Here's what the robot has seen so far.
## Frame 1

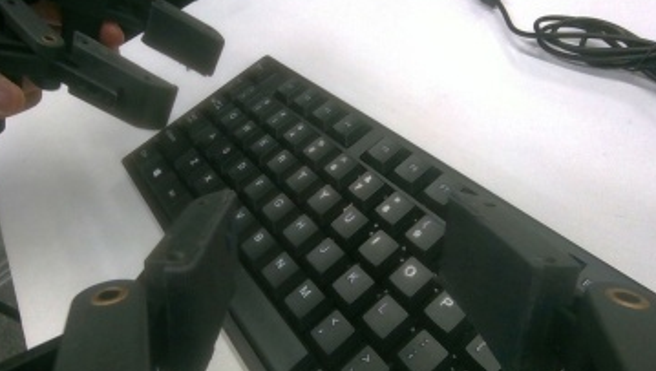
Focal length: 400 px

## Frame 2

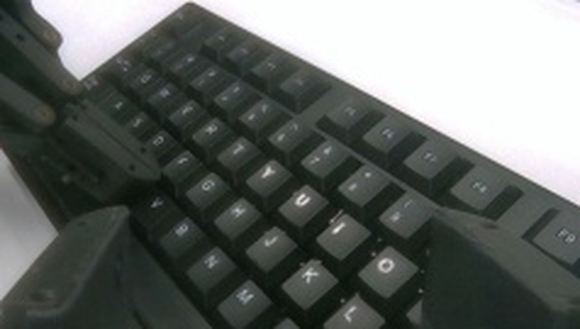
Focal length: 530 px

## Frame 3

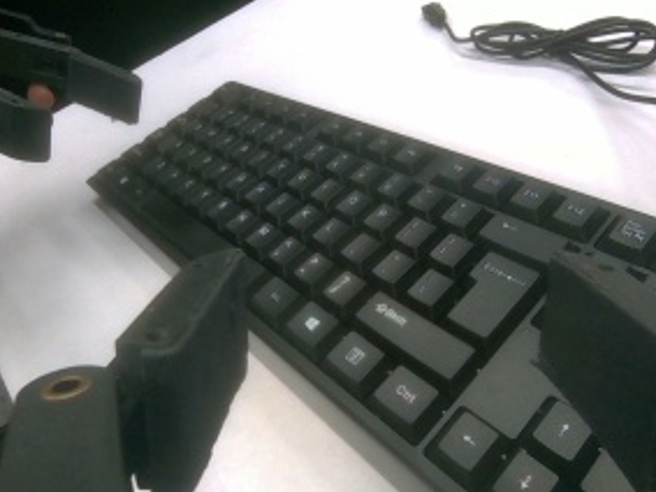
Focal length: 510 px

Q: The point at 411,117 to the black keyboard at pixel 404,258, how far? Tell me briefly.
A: Best guess: 143 millimeters.
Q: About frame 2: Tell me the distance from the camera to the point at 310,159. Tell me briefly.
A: Approximately 196 millimeters.
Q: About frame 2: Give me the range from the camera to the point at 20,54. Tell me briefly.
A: Maybe 188 millimeters.
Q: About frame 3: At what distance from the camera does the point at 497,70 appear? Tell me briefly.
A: Roughly 324 millimeters.
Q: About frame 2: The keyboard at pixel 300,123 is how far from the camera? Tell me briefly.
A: The depth is 210 millimeters.
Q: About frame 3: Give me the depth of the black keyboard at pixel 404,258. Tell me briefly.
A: That's 201 millimeters.
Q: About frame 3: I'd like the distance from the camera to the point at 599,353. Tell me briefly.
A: About 76 millimeters.
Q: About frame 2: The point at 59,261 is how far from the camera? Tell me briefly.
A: Close to 73 millimeters.
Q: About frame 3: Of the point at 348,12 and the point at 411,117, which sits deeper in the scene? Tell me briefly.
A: Looks like the point at 348,12.
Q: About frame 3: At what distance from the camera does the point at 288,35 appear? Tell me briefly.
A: About 469 millimeters.
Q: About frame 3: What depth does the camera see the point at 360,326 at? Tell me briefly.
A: Looks like 188 millimeters.
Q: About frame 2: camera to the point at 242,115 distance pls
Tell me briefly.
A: The camera is 219 millimeters from the point at 242,115.
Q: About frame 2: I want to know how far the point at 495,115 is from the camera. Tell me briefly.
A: Its depth is about 223 millimeters.
